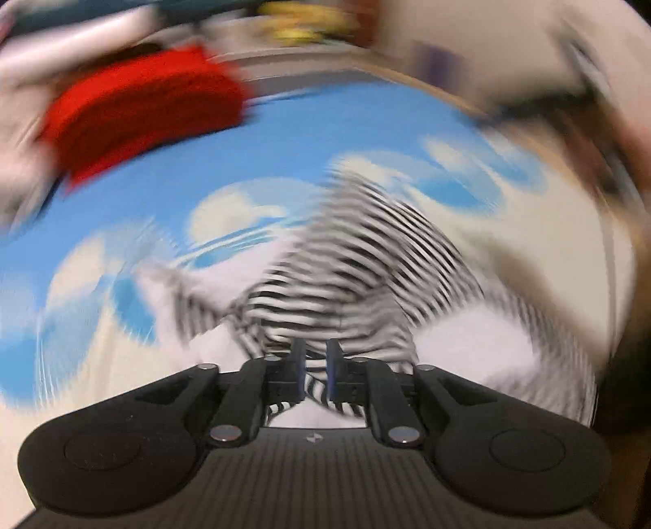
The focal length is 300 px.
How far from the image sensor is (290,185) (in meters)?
0.56

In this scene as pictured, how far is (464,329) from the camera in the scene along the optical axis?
347 mm

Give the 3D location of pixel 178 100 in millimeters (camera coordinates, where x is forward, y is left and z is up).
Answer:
(579, 335, 407)

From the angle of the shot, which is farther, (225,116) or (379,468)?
(225,116)

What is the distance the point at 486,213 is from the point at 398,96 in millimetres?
743

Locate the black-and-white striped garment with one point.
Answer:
[366, 261]

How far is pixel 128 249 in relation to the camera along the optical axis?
42.7 cm

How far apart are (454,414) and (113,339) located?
400mm

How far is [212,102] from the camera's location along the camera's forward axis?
643mm

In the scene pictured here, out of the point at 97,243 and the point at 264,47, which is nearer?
the point at 97,243

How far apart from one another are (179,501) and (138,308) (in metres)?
0.39

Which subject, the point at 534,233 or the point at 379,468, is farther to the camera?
the point at 534,233

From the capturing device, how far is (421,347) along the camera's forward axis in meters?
0.33

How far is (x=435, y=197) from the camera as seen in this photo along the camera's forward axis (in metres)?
0.56

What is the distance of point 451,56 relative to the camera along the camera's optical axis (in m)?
1.10

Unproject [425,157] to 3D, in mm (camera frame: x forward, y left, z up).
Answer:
(682, -266, 285)

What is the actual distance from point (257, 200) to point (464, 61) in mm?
1393

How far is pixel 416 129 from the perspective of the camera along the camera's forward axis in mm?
801
